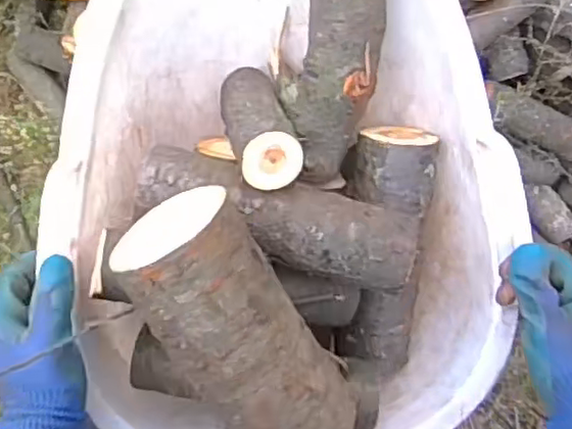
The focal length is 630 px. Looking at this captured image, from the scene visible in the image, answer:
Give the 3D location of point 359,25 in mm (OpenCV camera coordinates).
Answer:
(58, -152, 488)

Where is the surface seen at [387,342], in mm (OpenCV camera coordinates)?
(96, 117, 605)

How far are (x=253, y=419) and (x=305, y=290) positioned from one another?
0.122m

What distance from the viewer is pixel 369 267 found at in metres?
0.494

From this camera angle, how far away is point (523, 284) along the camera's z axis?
0.475m

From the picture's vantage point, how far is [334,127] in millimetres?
534

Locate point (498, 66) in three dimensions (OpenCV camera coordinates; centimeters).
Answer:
(39.5, -27.8, 115.1)

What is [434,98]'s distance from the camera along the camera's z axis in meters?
0.555

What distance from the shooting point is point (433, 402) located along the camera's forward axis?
0.562 meters

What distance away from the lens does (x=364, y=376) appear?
1.859ft

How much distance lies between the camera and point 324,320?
0.552m

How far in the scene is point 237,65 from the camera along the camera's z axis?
0.573 metres

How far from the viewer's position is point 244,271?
1.376ft
